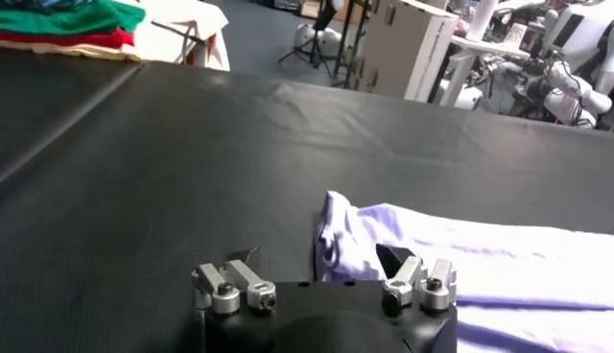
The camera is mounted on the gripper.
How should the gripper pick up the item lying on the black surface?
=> Pinch a raised fold or edge gently between the fingers and lift slowly so it doesn't snag or slip.
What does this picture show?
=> A two-fingered gripper is over a black surface beside a pale lavender cloth, with folded fabrics, boxes and equipment in the background.
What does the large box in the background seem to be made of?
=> Cardboard
depth from camera for the shirt at [460, 259]
Report lengths in m. Just the number.
=> 0.269
